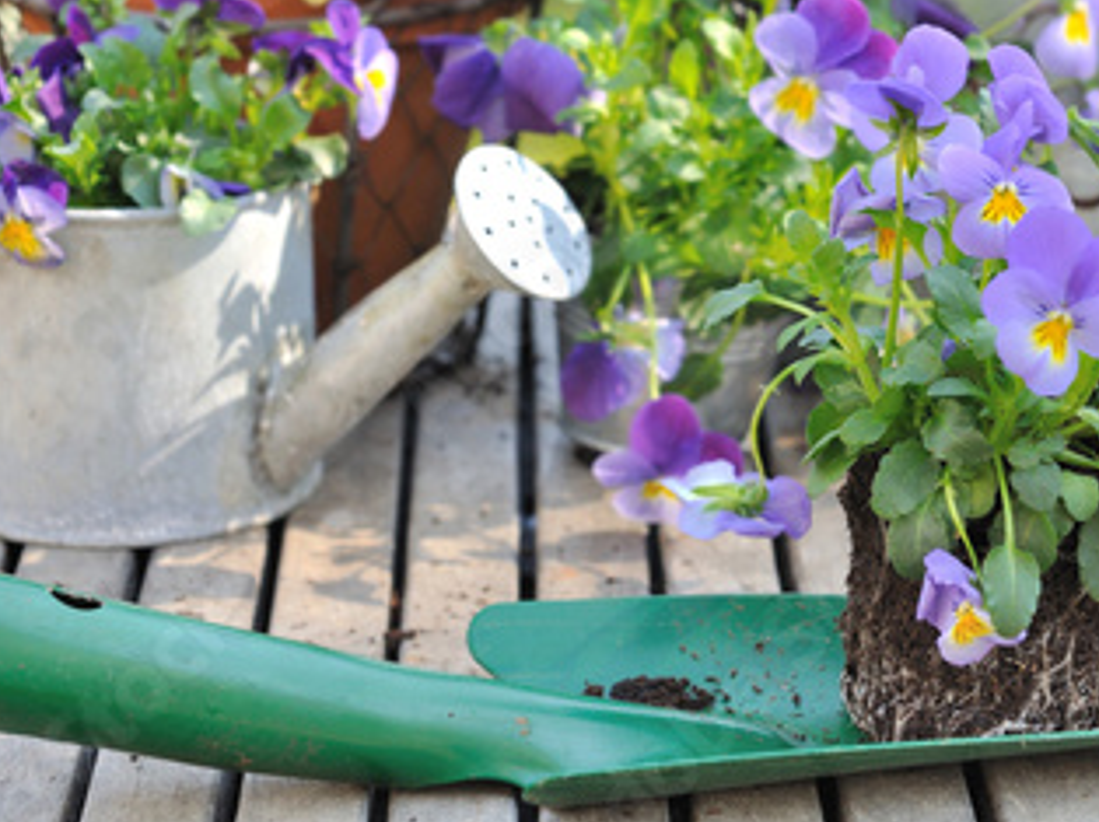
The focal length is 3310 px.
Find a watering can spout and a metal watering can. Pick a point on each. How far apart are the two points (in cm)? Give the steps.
Watering can spout: pixel (425, 306), depth ≈ 74.2 cm
Metal watering can: pixel (162, 341), depth ≈ 73.3 cm
Difference across the image ≈ 5.8 cm
Depth difference = 74.2 - 73.3 = 0.9 cm
Total distance = √(difference across the image² + depth difference²) = √(5.8² + 0.9²) = 5.9 cm
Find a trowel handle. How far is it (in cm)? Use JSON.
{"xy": [250, 694], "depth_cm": 63.6}
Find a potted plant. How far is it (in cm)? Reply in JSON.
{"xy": [974, 400], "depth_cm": 64.0}
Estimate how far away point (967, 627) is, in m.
0.629
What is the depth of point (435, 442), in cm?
81.6
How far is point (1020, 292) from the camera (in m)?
0.608
